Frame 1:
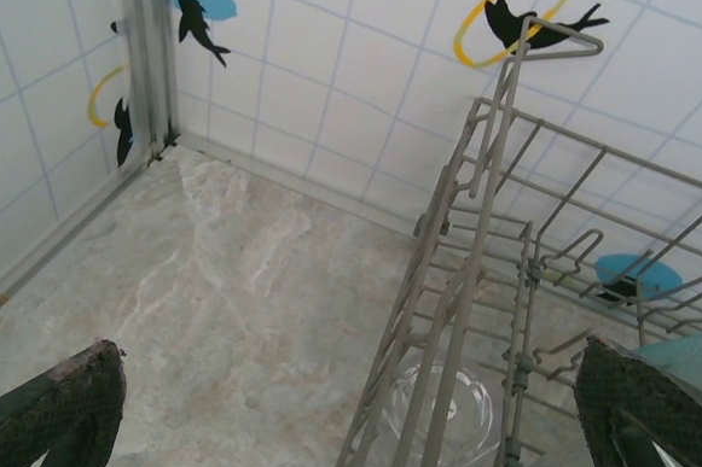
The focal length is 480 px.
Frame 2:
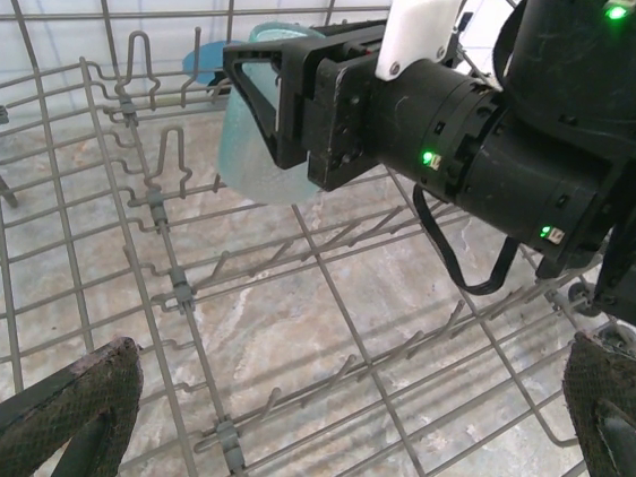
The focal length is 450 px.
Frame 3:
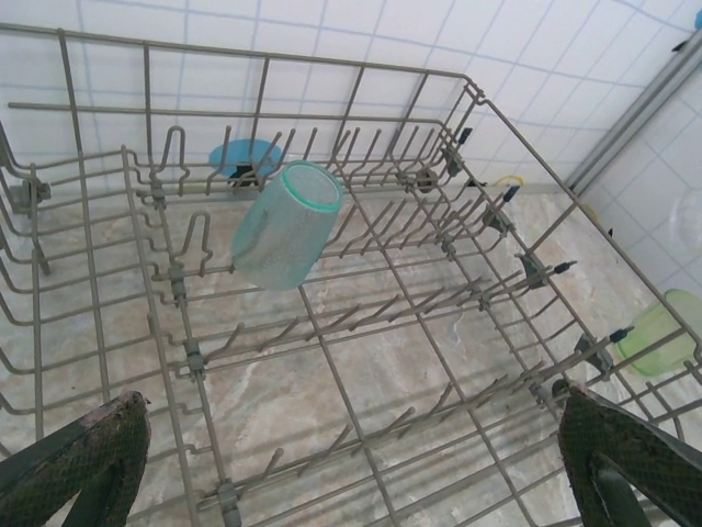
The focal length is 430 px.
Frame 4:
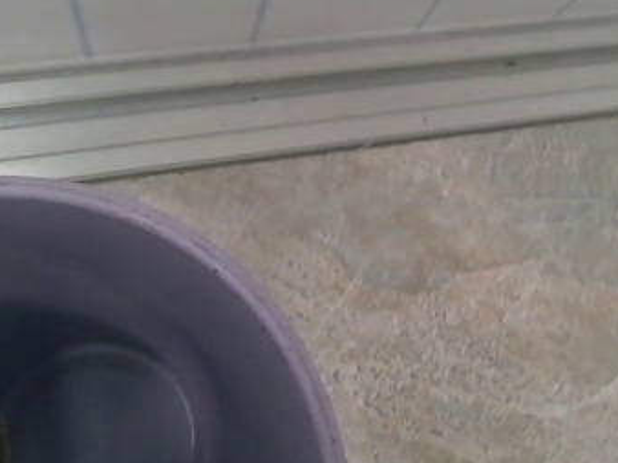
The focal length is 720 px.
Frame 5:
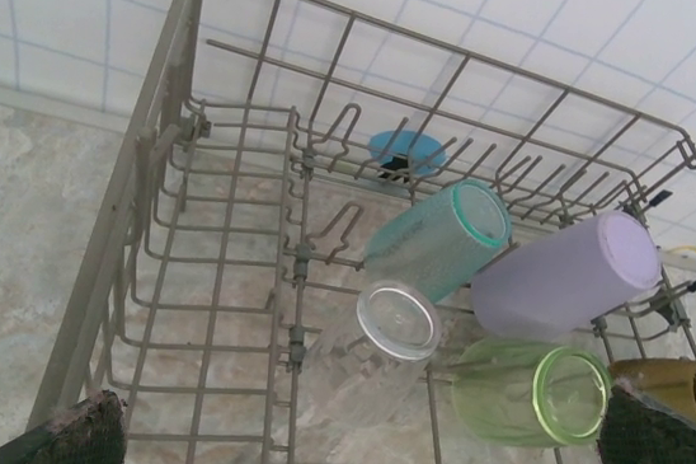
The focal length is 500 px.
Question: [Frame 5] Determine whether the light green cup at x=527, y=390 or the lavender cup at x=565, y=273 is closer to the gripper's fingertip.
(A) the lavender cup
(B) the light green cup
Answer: (B)

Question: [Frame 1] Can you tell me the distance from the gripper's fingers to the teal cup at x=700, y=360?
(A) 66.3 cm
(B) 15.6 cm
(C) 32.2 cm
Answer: (C)

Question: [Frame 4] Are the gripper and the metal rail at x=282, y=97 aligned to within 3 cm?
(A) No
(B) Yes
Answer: (B)

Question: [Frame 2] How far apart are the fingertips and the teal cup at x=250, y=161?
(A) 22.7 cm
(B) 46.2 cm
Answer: (A)

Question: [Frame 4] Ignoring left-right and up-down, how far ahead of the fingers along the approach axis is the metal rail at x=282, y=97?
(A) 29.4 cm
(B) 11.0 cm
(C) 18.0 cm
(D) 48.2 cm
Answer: (C)

